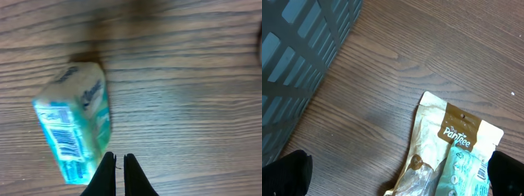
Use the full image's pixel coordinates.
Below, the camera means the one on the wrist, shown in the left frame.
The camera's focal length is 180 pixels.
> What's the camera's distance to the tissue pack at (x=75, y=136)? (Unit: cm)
Around 9.7 cm
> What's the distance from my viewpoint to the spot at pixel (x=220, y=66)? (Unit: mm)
Around 127 mm
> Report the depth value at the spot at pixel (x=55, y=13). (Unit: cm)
Around 11.1 cm
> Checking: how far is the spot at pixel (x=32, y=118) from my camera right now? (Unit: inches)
Around 6.3 in
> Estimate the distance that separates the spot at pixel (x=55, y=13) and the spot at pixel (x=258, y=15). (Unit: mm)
Around 127 mm
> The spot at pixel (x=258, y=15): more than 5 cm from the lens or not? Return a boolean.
True
